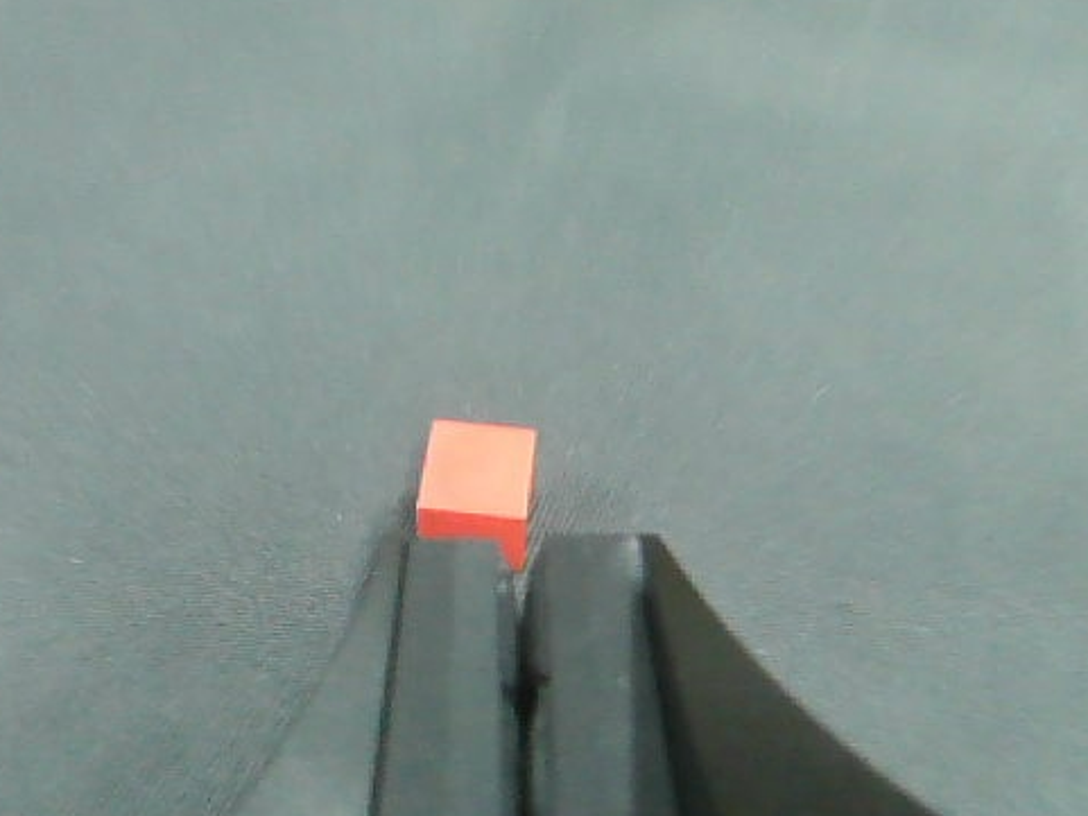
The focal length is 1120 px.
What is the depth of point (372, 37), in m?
0.570
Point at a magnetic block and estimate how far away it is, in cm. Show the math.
Pixel: (476, 491)
Edges: (421, 488), (529, 498)
Size in the image = sqrt((529 - 421)**2 + (498 - 488)**2) = 108 px
Real size ~ 3.5 cm
Distance from the camera = focal length * real size / size in the image = 1120 * 3.5 / 108 = 36.3 cm
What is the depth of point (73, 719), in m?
0.339
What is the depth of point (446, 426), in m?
0.376
